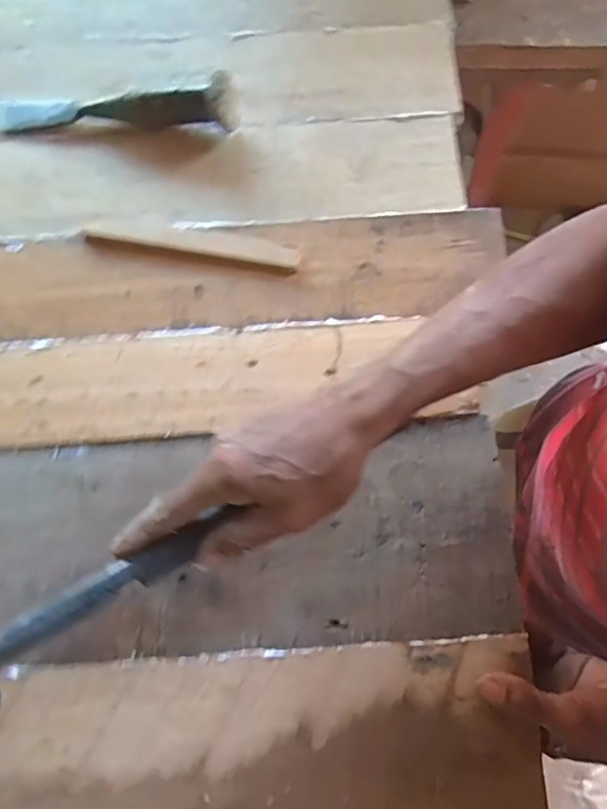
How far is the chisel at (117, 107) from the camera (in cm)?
50.9
